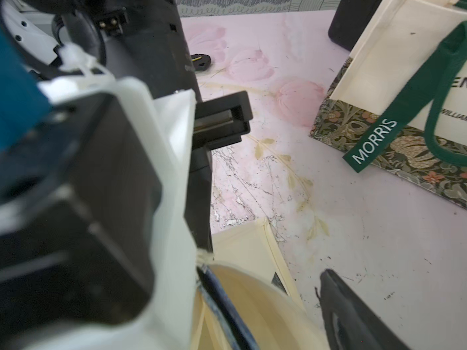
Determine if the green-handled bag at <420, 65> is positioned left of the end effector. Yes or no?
no
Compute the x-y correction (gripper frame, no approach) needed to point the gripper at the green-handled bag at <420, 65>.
right by 21.5 cm, then up by 6.1 cm
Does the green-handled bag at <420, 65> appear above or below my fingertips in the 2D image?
above
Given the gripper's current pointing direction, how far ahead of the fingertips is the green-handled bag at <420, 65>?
21.8 cm
